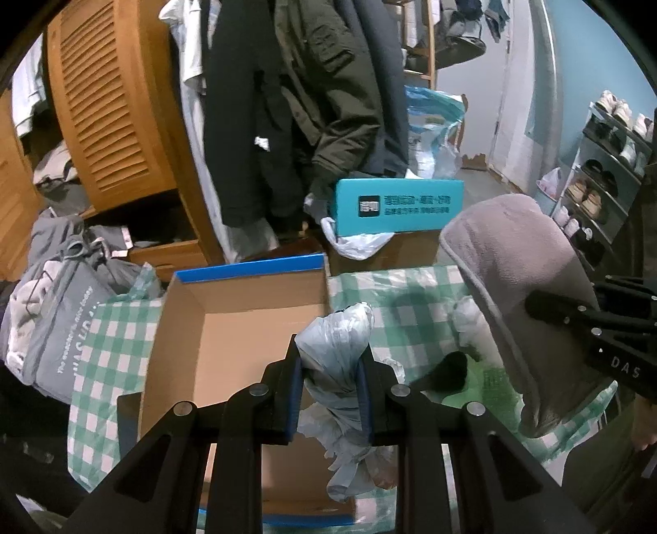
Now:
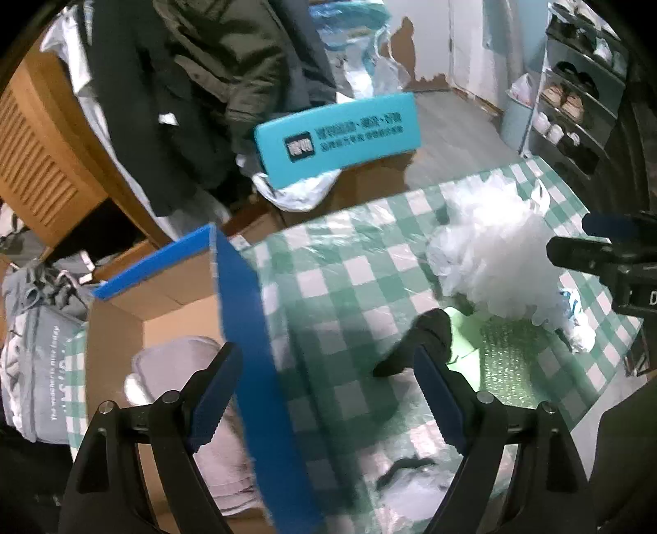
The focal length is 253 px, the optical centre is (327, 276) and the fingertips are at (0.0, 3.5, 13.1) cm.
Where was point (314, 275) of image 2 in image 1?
[376, 311]
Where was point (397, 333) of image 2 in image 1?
[428, 365]
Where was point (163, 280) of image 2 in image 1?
[250, 283]
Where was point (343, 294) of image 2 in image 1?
[393, 330]
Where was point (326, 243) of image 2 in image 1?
[385, 290]
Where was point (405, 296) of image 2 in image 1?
[436, 340]
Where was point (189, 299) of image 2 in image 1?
[255, 306]
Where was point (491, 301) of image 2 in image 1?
[491, 354]
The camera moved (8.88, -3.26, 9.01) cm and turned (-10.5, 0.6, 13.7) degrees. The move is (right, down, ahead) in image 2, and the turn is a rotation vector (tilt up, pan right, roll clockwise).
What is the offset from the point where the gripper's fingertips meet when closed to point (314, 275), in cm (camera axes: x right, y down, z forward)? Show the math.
In image 1: (376, 311)
Lens distortion: small
Without the rotation = (376, 311) rotated by (10.5, -0.6, -13.7) degrees = (374, 253)
Shift in x = 374 − 314 = 60 px
Pixels from centre = 374 − 327 = 47 px
Depth = (focal length × move right − pixels from centre × move ahead) / shift = (253 × 8.88 − 47 × 9.01) / 60 = (2246.64 − 423.47) / 60 = 1823.17 / 60 = 30.4 cm
Right of the camera = (x − centre x) × depth / focal length = (314 − 327) × 30.4 / 253 = -1.6 cm
Down from the camera = (y − centre y) × depth / focal length = (275 − 276) × 30.4 / 253 = -0.1 cm
From the fingertips = (right, down, depth) − fingertips = (-1.6, -0.1, 30.4) − (0.0, 3.5, 13.1) = (-1.6, -3.6, 17.3) cm
Between the fingers? no
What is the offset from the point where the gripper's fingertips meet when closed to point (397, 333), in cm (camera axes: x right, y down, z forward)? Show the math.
In image 1: (428, 365)
Lens distortion: too large to triangulate
Depth by eye ≈ 26.4 cm
Right of the camera ≈ 7.7 cm
Down from the camera ≈ 6.2 cm
From the fingertips = (right, down, depth) − fingertips = (7.7, 6.2, 26.4) − (0.0, 3.5, 13.1) = (7.7, 2.7, 13.3) cm
Between the fingers? no
